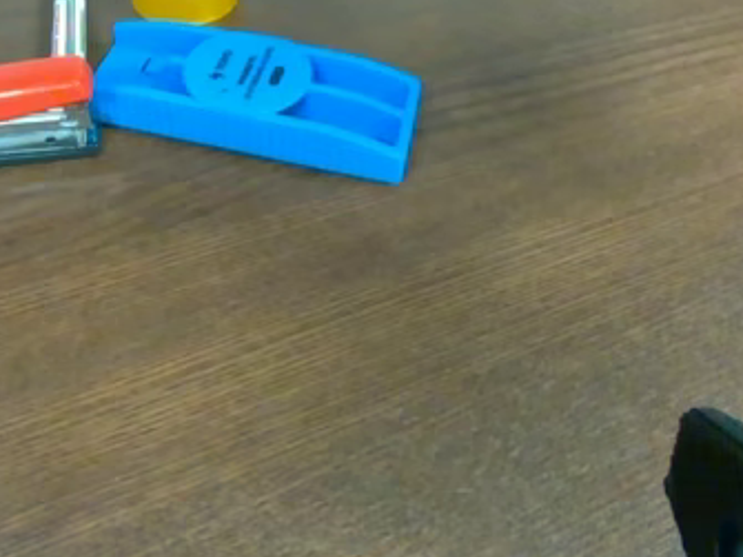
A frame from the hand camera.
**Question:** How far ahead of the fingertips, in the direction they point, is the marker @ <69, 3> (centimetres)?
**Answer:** Around 28.1 cm forward.

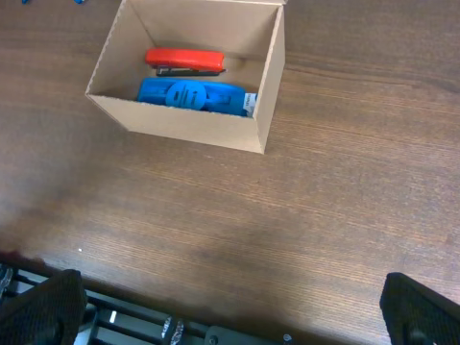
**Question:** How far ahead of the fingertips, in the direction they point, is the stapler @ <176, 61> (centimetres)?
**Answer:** Around 35.4 cm forward.

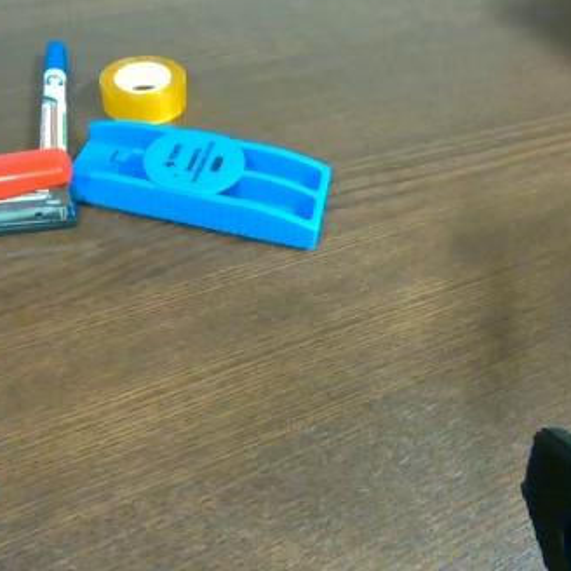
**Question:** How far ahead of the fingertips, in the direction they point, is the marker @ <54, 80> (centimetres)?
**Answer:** Around 30.4 cm forward.

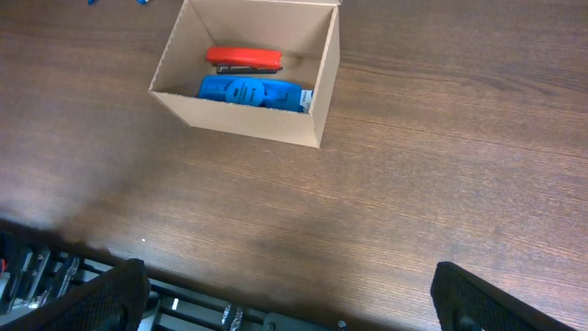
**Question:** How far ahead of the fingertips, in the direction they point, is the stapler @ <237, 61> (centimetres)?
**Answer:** Around 35.5 cm forward.

